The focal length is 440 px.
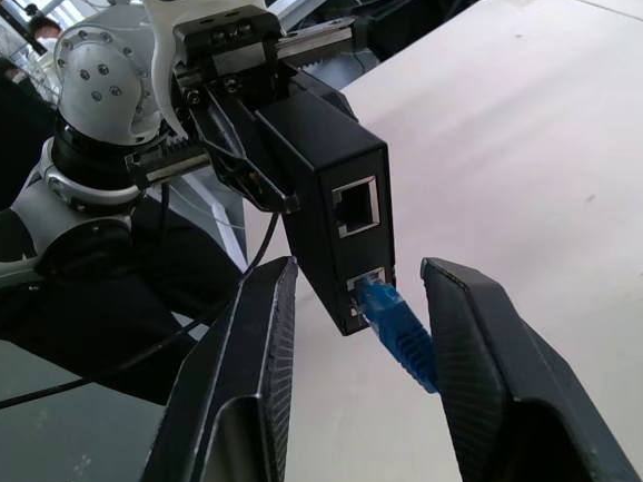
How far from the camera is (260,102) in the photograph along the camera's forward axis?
0.509 ft

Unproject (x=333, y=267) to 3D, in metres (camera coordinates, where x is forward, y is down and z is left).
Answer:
(0.114, 0.007, -0.003)

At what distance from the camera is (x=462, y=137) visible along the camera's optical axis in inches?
14.19

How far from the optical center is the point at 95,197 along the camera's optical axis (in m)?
0.273

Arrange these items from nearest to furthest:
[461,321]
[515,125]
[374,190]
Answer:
[461,321]
[374,190]
[515,125]

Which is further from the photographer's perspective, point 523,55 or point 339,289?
point 523,55

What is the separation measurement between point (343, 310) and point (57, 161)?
8.71 inches

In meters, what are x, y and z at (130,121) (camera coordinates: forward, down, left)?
(0.239, -0.065, 0.104)

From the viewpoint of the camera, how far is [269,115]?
118mm

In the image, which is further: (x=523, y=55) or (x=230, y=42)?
(x=523, y=55)

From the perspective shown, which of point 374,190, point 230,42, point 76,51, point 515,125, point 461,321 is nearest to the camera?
point 461,321

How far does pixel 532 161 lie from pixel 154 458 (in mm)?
311

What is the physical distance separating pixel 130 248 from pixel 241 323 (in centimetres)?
27.3

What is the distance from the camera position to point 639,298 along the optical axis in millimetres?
214

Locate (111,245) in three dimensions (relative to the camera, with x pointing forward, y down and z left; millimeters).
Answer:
(296, 3, 141)

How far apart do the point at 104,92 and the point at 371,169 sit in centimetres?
18.2

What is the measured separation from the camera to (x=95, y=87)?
222mm

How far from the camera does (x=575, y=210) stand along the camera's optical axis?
0.260 meters

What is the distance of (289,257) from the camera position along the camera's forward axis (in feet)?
0.335

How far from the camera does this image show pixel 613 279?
226 millimetres

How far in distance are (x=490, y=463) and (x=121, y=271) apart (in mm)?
306

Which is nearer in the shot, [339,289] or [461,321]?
[461,321]

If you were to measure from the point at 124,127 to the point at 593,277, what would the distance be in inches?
10.49
